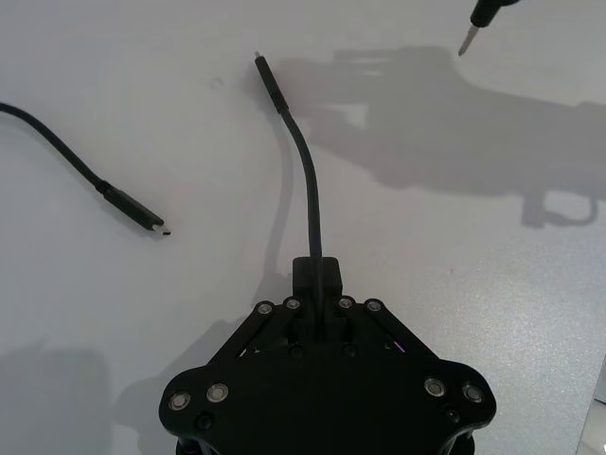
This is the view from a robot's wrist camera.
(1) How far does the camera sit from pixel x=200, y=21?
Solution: ~0.24 meters.
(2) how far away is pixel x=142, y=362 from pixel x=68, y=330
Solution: ~0.03 meters.
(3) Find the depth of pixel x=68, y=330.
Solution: ~0.16 meters.
